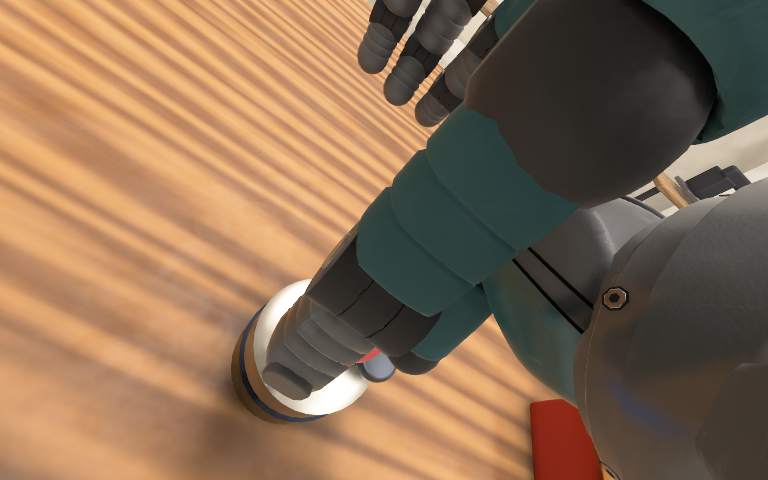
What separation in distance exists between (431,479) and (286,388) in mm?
343

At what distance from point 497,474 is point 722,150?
653.0cm

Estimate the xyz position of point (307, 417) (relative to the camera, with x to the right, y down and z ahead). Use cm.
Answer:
(-6.1, 14.2, 24.1)

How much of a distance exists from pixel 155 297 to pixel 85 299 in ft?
0.144

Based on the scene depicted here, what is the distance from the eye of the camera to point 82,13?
35.9 centimetres

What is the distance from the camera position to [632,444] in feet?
0.130

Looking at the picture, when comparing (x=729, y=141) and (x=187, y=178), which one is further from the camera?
(x=729, y=141)

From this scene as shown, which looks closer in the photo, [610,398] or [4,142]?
[610,398]

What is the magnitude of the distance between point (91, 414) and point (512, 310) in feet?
0.957

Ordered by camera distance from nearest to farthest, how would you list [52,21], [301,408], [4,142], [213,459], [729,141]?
1. [301,408]
2. [213,459]
3. [4,142]
4. [52,21]
5. [729,141]

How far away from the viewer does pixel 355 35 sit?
0.721 m

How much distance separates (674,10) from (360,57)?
12.5 cm

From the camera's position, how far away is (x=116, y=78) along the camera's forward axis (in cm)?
34.1

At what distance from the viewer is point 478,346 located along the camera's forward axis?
436 millimetres

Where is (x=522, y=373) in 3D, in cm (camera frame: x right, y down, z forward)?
(21.1, 20.3, 45.7)

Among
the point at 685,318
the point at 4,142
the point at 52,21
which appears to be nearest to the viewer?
the point at 685,318

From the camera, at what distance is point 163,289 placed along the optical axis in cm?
26.7

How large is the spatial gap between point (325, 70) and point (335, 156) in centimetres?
22.4

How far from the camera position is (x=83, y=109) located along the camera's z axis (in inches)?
12.03

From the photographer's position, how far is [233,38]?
0.481 m

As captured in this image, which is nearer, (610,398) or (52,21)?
(610,398)

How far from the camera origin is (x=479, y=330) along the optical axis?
17.83 inches

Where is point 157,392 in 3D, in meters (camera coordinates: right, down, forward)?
(-0.175, 0.118, 0.232)
